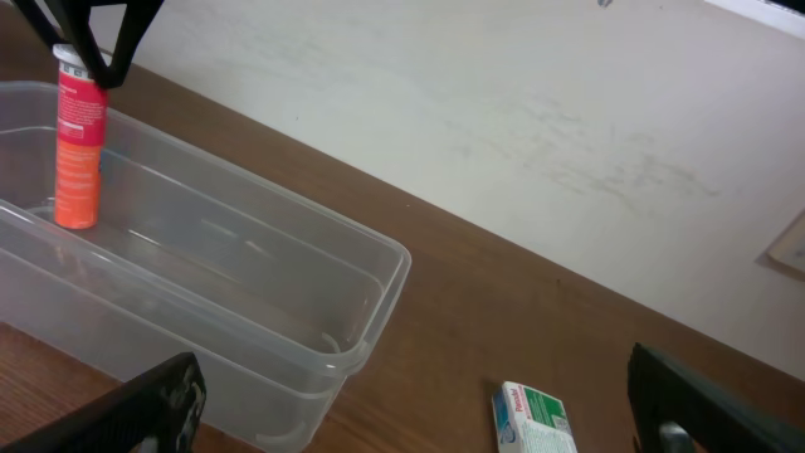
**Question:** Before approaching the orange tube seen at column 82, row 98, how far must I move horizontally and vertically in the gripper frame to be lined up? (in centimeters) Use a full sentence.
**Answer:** The alignment correction needed for the orange tube seen at column 82, row 98 in the gripper frame is 21.4 centimeters left and 3.6 centimeters up.

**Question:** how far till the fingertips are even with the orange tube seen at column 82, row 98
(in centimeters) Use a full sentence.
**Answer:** Projected onto the approach axis, the distance from the fingertips to the orange tube seen at column 82, row 98 comes to 20.9 centimeters.

